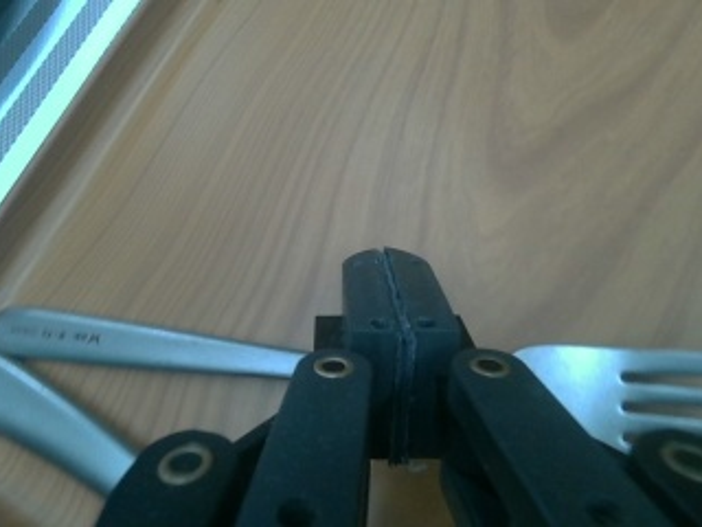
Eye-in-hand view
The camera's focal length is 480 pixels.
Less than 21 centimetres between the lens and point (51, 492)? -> Yes.
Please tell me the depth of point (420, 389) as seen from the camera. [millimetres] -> 77 millimetres.
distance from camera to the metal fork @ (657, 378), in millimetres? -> 88 millimetres.
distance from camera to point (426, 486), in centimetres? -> 8.4 centimetres.
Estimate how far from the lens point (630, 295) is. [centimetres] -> 10.5 centimetres.
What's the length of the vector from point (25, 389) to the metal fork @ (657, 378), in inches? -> 5.5 inches.
